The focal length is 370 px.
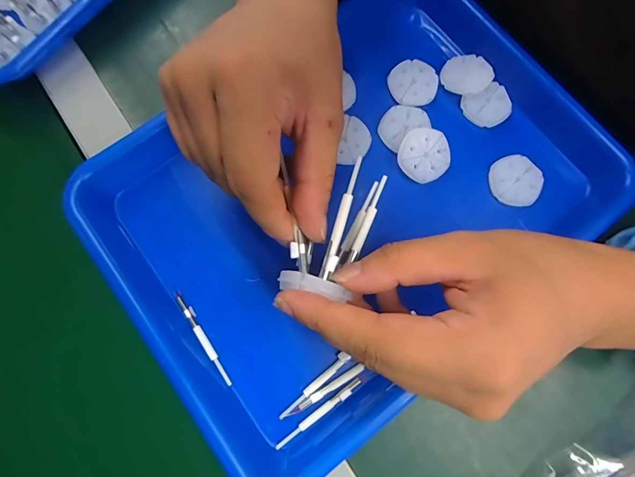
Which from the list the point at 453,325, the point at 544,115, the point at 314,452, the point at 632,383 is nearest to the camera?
the point at 453,325

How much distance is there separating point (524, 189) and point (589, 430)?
166 mm

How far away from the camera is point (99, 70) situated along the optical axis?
30.1 centimetres

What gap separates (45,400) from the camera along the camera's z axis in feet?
2.26

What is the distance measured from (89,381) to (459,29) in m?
0.83

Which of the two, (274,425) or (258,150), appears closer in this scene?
(258,150)

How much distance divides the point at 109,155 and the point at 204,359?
0.497 feet

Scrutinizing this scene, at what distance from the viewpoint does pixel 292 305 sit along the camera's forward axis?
16.5cm

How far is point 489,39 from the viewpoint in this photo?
0.29m

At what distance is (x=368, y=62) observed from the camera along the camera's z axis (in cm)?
30.7

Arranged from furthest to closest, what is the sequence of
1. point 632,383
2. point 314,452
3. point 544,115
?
point 544,115 → point 632,383 → point 314,452

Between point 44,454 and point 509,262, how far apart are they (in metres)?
0.82

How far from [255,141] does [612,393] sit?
0.936 feet

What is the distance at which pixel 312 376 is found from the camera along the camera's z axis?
0.24 m

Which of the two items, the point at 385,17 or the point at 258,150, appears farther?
the point at 385,17

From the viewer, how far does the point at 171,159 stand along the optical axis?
276mm

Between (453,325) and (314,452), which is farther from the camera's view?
(314,452)

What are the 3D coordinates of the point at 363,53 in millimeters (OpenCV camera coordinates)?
(39, -154, 302)

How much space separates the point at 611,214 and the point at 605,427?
14.0 cm

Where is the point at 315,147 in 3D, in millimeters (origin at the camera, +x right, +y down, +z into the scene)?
(0, -45, 179)

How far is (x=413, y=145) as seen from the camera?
26.0 cm

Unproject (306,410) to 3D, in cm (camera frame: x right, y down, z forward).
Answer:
(-0.7, 10.9, 23.7)

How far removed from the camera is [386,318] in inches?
5.87
